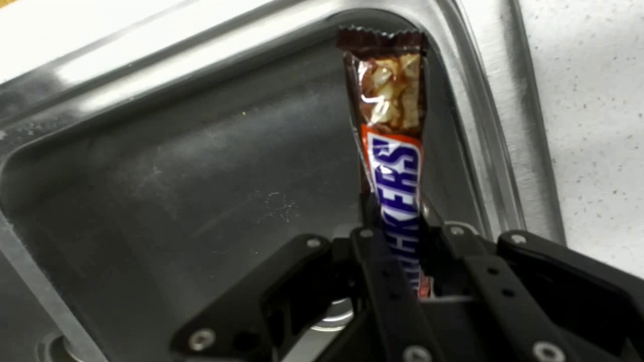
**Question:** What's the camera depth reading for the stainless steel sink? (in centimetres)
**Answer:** Approximately 40.8 centimeters.

